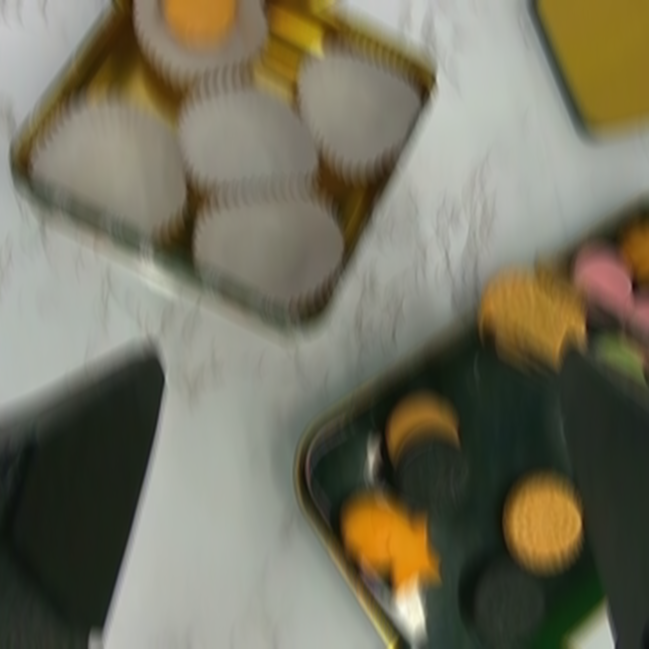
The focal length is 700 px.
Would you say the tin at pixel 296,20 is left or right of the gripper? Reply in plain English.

The tin at pixel 296,20 is positioned to the gripper's left.

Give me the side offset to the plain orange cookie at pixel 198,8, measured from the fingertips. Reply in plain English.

The lateral shift required before the jaws line up with the plain orange cookie at pixel 198,8 is 9.1 cm to the left.

